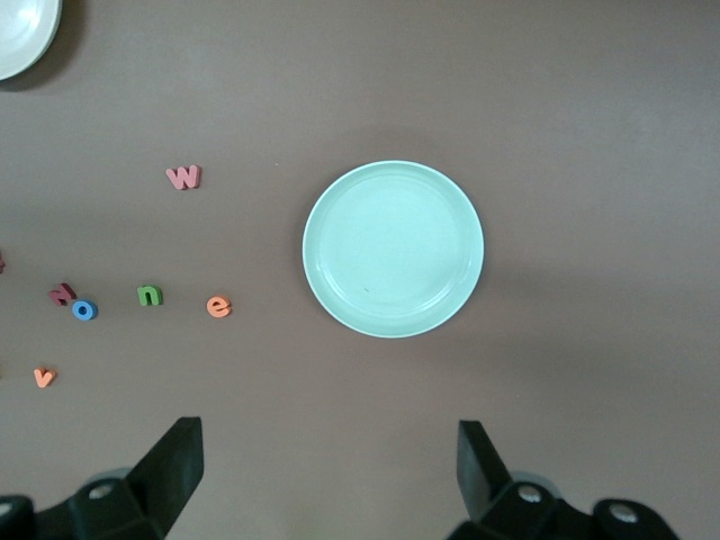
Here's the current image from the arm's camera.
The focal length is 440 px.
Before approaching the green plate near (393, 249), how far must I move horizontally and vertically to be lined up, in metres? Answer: That's 0.049 m to the right and 0.046 m up.
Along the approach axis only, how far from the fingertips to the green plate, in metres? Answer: 0.340 m ahead.
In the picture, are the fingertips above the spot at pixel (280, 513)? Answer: Yes.
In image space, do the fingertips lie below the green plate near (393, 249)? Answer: Yes.
